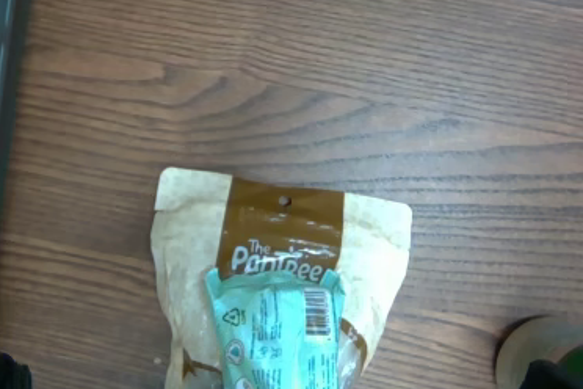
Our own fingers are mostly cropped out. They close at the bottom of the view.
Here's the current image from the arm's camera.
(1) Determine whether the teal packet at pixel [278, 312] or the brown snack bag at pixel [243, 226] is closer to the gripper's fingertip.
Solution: the teal packet
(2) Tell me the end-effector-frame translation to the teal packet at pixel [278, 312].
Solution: 0.6 cm to the right, 9.6 cm down, 14.3 cm forward
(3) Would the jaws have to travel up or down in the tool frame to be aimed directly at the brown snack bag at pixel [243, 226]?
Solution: down
